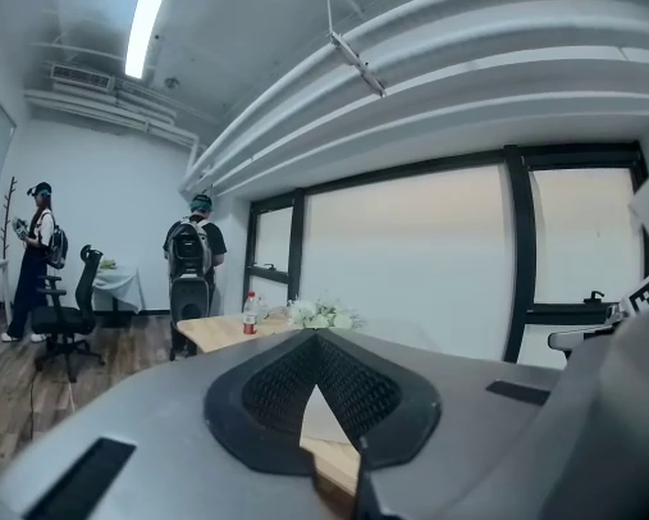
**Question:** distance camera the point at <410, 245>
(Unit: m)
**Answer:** 1.185 m.

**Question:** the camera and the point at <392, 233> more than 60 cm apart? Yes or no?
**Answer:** Yes.

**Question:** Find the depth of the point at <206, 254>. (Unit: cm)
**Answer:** 141.3 cm.

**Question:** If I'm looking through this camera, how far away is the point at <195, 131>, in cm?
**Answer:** 209.0 cm.

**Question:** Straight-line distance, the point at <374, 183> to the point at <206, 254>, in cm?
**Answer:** 143.2 cm.

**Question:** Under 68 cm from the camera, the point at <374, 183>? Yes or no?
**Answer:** No.

